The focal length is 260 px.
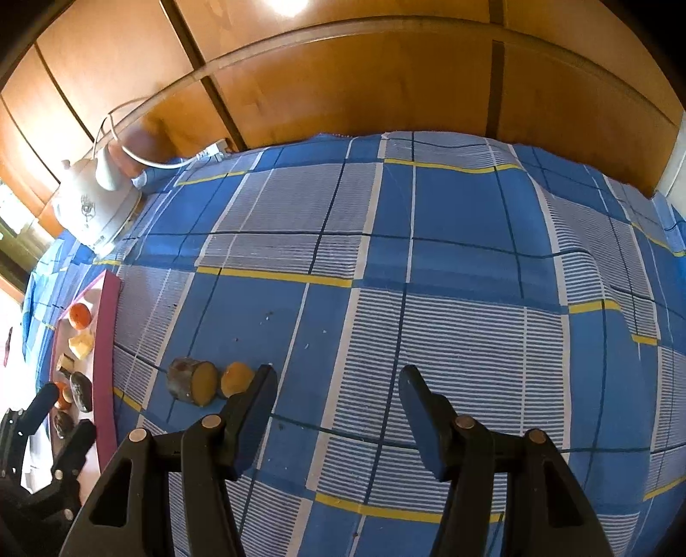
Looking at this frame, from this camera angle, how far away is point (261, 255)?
0.23 m

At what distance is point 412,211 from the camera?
0.22 m

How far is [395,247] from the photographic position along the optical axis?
0.21 m

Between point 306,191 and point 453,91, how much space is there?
23.0 cm

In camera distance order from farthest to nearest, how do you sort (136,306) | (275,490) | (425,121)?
(425,121) → (136,306) → (275,490)

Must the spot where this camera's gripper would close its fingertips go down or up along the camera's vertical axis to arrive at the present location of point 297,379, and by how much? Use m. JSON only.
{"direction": "down", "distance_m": 0.019}

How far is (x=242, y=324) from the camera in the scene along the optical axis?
20.7 cm

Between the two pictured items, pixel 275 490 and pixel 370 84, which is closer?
pixel 275 490

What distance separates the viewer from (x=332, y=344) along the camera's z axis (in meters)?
0.18

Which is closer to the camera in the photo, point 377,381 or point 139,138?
point 377,381

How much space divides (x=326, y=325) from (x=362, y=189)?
143mm

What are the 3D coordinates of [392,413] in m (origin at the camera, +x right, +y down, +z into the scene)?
(0.035, 0.072, 0.153)

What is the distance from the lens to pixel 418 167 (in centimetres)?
24.6

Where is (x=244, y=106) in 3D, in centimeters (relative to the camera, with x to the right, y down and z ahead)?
(-13.7, -28.5, 29.4)

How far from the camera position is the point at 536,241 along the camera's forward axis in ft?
0.58

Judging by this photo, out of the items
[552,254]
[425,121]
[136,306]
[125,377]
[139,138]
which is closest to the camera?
[552,254]

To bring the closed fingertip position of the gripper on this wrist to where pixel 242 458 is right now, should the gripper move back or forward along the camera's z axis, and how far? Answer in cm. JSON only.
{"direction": "back", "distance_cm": 6.3}

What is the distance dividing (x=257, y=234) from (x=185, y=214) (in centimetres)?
14.3

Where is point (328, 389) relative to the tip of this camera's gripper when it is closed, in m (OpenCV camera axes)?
(-0.007, 0.023, 0.040)

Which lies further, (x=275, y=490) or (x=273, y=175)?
(x=273, y=175)

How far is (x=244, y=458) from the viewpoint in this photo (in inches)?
2.63

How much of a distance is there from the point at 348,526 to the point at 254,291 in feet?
0.64

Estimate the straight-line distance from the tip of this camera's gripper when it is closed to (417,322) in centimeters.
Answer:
7.6

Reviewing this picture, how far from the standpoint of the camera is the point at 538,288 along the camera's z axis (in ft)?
0.54

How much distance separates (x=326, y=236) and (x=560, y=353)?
21.7 cm

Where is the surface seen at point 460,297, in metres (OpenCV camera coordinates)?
(0.089, -0.001, 0.177)

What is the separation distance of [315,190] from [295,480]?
0.26 metres
